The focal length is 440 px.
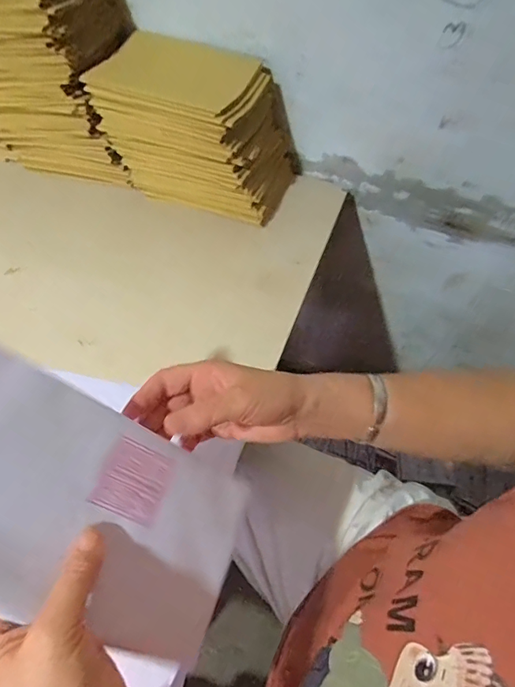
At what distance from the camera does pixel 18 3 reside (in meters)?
0.49

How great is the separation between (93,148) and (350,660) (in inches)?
25.82

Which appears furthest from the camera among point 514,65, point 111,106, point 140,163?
point 140,163

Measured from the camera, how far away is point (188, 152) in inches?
22.38

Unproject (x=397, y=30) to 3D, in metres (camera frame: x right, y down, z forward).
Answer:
(0.171, -0.382, 0.537)

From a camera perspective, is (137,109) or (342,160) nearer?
(137,109)

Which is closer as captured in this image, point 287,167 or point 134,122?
point 134,122

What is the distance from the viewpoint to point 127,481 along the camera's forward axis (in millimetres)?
300

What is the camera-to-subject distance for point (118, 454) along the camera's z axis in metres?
0.30

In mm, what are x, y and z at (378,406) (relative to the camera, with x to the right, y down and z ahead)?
(101, 52, 368)

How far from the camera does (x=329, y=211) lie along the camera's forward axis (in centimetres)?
66.4

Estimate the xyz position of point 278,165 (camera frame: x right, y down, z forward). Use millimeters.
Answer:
(33, -278, 691)

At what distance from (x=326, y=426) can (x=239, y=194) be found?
1.191 feet

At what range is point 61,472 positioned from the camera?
0.906ft

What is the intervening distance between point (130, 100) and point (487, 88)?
1.450ft

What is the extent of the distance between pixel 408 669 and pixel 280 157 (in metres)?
0.65

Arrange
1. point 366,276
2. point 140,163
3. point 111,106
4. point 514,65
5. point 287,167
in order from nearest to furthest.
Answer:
point 514,65 < point 111,106 < point 140,163 < point 287,167 < point 366,276

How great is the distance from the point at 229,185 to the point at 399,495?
1.500 ft

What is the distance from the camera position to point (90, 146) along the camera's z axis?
0.62 metres

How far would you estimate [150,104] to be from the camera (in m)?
0.53

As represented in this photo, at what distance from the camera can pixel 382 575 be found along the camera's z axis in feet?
1.10

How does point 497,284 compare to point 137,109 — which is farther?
point 497,284

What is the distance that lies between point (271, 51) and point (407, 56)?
23.7cm
